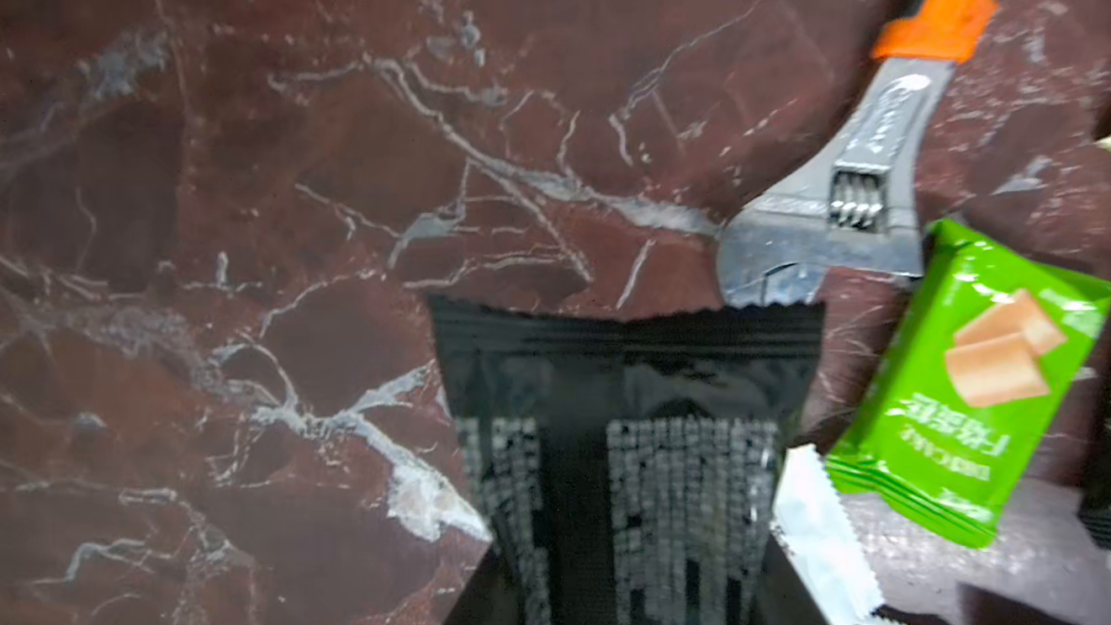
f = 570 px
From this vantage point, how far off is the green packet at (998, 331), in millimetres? About 155 mm.
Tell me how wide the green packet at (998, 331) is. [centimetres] I'd say 4.6 cm.
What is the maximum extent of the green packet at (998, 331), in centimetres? About 7.5 cm.
